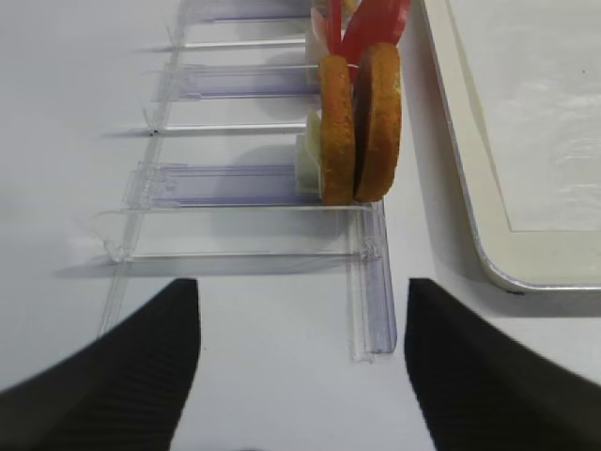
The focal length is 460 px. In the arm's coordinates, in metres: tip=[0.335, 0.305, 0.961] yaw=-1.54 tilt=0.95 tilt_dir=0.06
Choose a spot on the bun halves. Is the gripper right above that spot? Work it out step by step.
Bun halves: at (362, 123)
Where the gripper would land: (311, 411)
Error right in the image: about 0.034 m
Error up in the image: about 0.148 m
Image right, in the arm's axes = (cos(yaw), sin(yaw)) = (cos(-1.54), sin(-1.54)) = (0.031, -1.000)
Image up, in the arm's axes = (-sin(yaw), cos(yaw)) = (1.000, 0.031)
Move = error right * image right + error up * image up = 0.034 * (0.031, -1.000) + 0.148 * (1.000, 0.031) = (0.149, -0.029) m
Goal = tip + move = (0.335, 0.305) + (0.149, -0.029) = (0.484, 0.276) m
Distance to move = sqrt(0.149^2 + (-0.029)^2) = 0.152 m
Lined up (within 0.02 m)? 0.152 >= 0.02, so no
